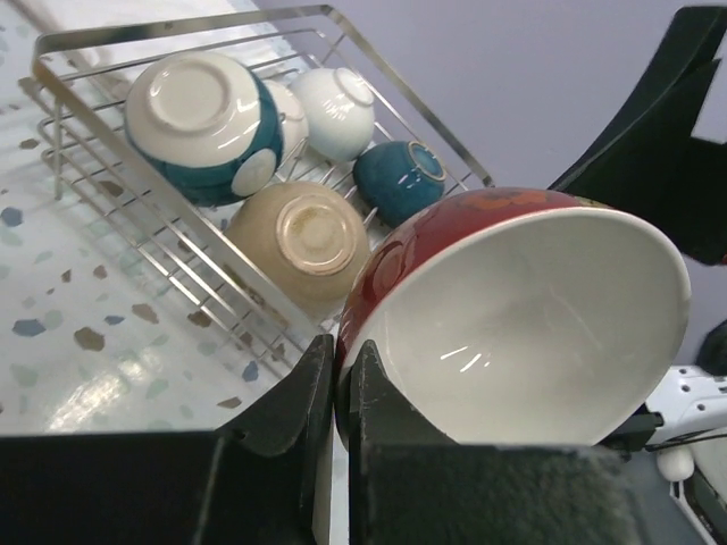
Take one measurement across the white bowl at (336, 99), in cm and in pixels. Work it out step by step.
Physical span ≈ 10.5 cm
Edge pixels: (323, 68), (355, 158)
Apparent span = √((355 − 323)² + (158 − 68)²) = 96 px
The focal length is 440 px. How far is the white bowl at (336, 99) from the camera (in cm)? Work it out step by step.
Depth = focal length × physical span / apparent span = 440 × 10.5 / 96 = 48.1 cm
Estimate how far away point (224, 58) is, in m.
0.31
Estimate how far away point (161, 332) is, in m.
0.32
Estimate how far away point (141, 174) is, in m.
0.24
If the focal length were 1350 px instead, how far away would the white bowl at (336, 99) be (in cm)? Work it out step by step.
Depth = focal length × physical span / apparent span = 1350 × 10.5 / 96 = 147.7 cm
